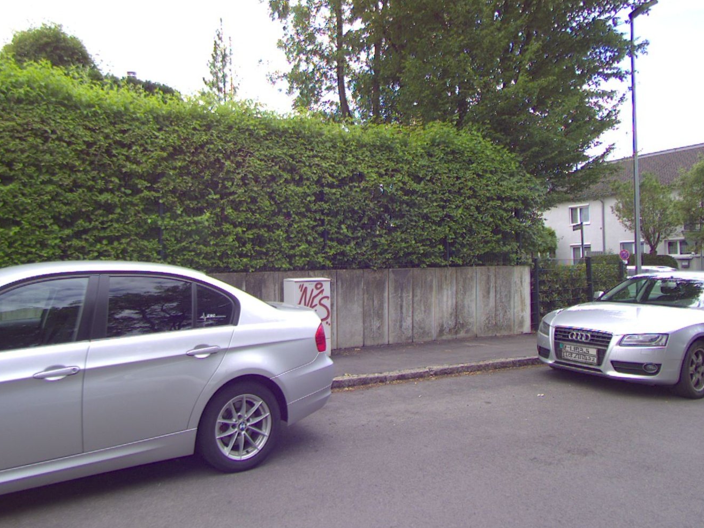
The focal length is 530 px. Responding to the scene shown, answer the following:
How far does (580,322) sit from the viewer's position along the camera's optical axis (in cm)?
672

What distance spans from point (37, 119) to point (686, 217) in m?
22.3

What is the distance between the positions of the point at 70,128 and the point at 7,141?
2.37ft

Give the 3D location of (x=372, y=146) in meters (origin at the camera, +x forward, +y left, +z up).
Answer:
(9.00, -0.34, 1.92)

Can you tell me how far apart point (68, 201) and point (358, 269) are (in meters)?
4.29

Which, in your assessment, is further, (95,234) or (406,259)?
(406,259)

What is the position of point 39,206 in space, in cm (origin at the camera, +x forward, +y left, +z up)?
(576, 361, 64)

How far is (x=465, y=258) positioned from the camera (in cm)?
1098

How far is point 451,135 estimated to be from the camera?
33.1 feet

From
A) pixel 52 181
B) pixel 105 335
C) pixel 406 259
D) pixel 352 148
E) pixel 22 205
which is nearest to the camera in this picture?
pixel 105 335

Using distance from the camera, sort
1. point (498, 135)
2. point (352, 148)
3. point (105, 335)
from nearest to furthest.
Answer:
point (105, 335), point (352, 148), point (498, 135)

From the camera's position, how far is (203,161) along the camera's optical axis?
23.6 feet

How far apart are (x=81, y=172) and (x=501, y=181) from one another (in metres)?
7.42

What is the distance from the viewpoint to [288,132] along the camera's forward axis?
8.04 metres

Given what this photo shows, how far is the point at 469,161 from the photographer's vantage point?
9947 millimetres

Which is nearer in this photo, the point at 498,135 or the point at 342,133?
the point at 342,133

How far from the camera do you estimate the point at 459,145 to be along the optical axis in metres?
9.87

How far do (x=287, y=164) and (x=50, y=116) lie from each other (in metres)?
3.30

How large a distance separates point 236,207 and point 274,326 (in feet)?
13.1

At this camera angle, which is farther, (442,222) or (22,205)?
(442,222)

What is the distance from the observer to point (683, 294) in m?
9.04

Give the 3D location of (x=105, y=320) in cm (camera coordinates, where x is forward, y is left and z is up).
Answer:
(449, 218, -48)

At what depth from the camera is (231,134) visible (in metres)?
7.39
